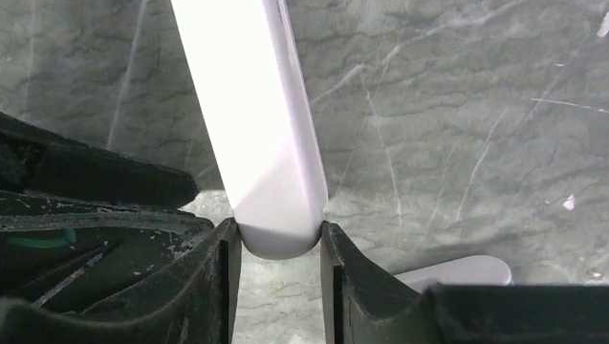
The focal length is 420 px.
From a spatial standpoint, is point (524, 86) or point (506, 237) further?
point (506, 237)

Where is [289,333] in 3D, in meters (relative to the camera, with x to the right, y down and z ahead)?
(-0.008, 0.081, 0.205)

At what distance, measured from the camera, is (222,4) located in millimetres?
115

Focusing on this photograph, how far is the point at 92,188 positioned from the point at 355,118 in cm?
10.2

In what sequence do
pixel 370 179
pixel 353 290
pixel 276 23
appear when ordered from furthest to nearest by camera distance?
pixel 370 179, pixel 276 23, pixel 353 290

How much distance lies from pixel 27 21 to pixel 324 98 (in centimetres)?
12.1

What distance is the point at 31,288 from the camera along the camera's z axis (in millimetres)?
121

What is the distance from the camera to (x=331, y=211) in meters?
0.178

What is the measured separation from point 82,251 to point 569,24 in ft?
0.581

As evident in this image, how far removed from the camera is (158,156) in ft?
0.582

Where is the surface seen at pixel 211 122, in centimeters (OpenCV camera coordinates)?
(-2.8, -1.5, 12.7)

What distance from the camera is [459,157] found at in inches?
6.43

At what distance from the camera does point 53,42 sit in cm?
16.4

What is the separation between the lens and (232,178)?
133 mm

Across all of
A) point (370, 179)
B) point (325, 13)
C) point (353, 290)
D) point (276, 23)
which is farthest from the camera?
point (370, 179)

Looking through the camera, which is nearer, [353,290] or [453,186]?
[353,290]

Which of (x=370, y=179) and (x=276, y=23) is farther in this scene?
(x=370, y=179)

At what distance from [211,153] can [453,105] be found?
0.321 ft

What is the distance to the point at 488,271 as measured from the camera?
176mm

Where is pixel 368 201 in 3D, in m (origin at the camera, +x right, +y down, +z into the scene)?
(0.027, 0.012, 0.174)

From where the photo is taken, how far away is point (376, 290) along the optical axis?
8.3 centimetres

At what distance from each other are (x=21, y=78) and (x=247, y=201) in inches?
4.57

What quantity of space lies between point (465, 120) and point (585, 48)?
4.6cm
